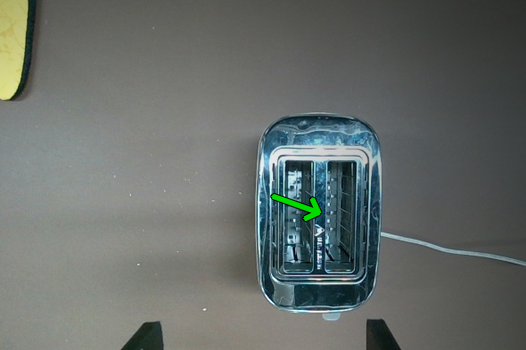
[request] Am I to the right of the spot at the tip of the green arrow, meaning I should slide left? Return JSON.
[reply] {"result": false}
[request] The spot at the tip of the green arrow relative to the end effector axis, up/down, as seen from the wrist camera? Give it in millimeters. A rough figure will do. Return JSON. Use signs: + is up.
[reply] {"up_mm": 14}
